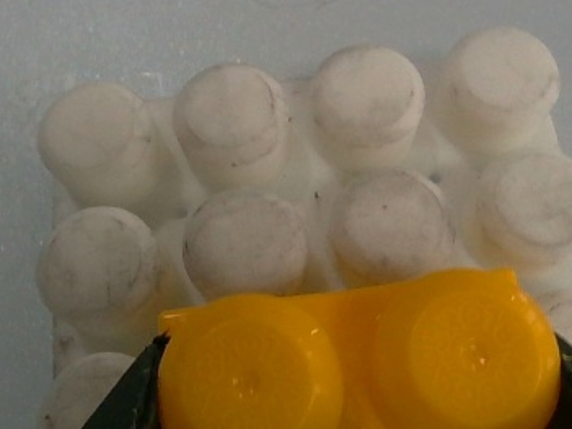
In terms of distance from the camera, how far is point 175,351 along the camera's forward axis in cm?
8.7

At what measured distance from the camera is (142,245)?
0.123m

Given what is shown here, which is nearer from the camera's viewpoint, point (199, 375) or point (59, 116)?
point (199, 375)

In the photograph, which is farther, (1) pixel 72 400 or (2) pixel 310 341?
(1) pixel 72 400

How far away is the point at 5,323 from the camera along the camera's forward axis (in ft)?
0.529

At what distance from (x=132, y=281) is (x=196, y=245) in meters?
0.013

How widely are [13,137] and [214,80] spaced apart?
7.8 cm

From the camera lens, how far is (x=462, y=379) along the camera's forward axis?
8.4 centimetres

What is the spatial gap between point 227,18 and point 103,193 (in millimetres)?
80

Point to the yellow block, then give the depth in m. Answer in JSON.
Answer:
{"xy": [359, 387], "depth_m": 0.092}

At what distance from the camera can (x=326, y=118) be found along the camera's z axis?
132mm

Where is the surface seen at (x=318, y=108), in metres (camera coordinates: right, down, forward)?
(0.007, -0.022, 0.133)

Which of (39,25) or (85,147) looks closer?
(85,147)

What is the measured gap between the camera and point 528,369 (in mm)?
85

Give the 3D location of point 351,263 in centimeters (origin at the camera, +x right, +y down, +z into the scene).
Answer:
(1.2, 0.9, 12.1)

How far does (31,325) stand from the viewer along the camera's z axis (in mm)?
161

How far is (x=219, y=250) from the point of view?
120mm
